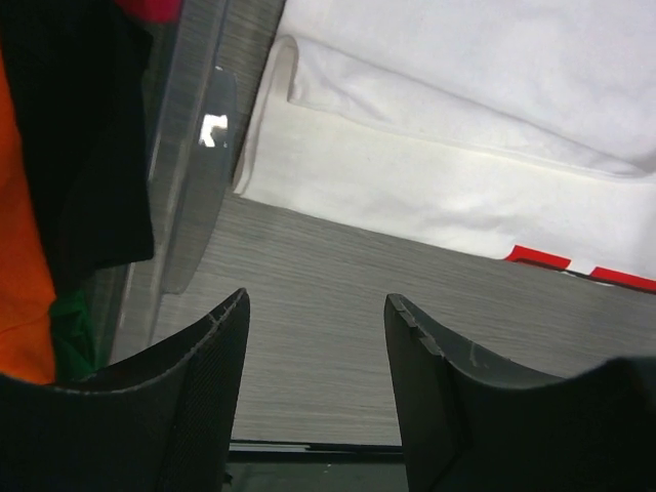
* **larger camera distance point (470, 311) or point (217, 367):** Point (470, 311).
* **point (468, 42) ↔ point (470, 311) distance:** 8.4 inches.
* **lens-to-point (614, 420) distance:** 1.5 inches.
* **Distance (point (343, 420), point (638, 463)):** 13.1 inches.
